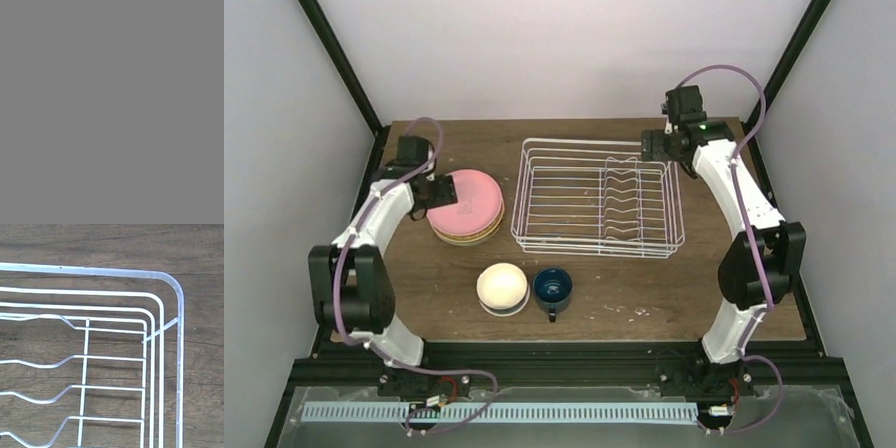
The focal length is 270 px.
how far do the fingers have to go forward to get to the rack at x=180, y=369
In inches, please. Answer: 3.5
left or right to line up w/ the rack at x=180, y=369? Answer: right
